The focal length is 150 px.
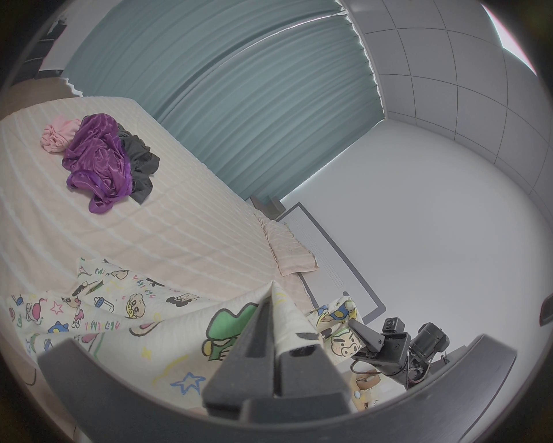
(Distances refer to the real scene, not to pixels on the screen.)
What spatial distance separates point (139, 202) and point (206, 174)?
795 millimetres

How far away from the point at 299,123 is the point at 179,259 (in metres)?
1.764

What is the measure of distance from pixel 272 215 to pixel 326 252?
92.8 centimetres

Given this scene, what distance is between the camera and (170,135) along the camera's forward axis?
929mm

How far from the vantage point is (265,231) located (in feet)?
4.420

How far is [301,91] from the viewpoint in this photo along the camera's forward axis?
1275 millimetres

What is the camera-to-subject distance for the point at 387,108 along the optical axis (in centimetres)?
157.2

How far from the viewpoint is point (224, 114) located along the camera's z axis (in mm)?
1218

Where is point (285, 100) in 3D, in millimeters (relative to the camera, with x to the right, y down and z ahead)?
(110, -1278, 1303)

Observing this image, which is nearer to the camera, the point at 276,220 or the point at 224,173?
the point at 224,173

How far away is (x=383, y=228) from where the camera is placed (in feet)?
3.656

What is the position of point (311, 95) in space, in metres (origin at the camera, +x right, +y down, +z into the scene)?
(0.399, -1.407, 1.330)

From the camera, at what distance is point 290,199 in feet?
6.480

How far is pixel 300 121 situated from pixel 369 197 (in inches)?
44.52

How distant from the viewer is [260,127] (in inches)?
55.88

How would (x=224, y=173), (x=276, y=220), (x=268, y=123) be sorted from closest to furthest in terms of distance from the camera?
(x=268, y=123), (x=224, y=173), (x=276, y=220)

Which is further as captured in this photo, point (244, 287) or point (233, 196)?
point (233, 196)

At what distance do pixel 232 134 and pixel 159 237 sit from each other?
54.01 inches

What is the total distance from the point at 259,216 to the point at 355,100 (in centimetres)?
197.7

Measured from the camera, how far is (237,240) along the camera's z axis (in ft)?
2.710

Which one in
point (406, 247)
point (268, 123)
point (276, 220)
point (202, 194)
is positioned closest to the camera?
point (202, 194)

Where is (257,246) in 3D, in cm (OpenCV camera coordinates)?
(-12.2, 17.0, 102.6)

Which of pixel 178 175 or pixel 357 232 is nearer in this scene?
pixel 178 175
